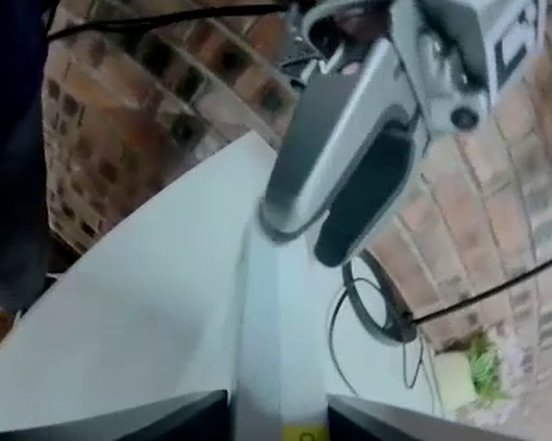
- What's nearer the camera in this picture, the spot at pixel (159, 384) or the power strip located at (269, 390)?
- That would be the power strip located at (269, 390).
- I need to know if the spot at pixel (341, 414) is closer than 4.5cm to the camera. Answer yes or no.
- No
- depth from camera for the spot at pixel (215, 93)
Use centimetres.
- Depth: 32.4cm.
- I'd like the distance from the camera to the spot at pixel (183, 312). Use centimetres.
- The spot at pixel (183, 312) sits about 12.8cm away.
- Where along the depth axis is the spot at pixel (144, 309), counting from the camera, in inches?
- Approximately 4.5in.
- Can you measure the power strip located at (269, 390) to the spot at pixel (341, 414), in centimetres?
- Around 2.8cm, point to point.
